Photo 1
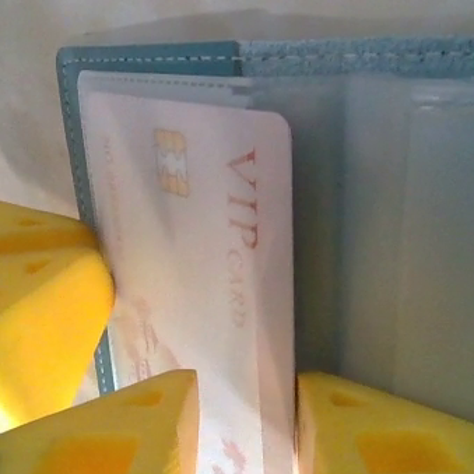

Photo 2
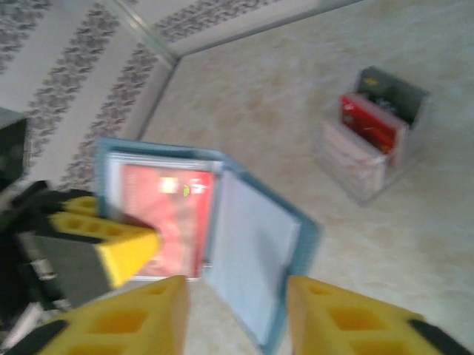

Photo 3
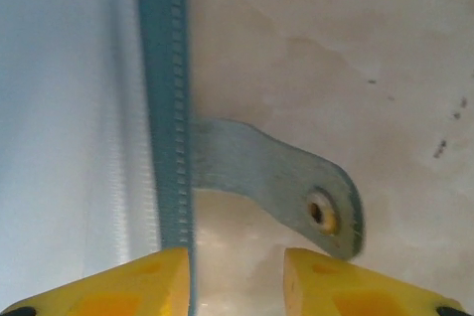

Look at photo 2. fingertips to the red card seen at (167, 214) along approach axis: 4 inches
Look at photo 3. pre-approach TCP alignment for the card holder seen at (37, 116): left 2 inches; up 1 inch
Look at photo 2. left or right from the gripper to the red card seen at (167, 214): left
